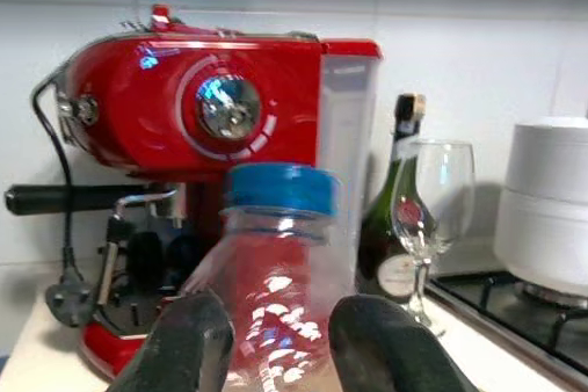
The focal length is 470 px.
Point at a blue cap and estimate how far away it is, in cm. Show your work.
Position in the image: (266, 184)
Endpoints: (230, 182), (335, 191)
Size in the image = sqrt((335 - 230)^2 + (191 - 182)^2) = 105 px
True size: about 3.1 cm
Distance = focal length * true size / size in the image = 470 * 3.1 / 105 = 13.9 cm
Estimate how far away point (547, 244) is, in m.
0.48
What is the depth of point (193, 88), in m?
0.34
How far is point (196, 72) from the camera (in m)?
0.33
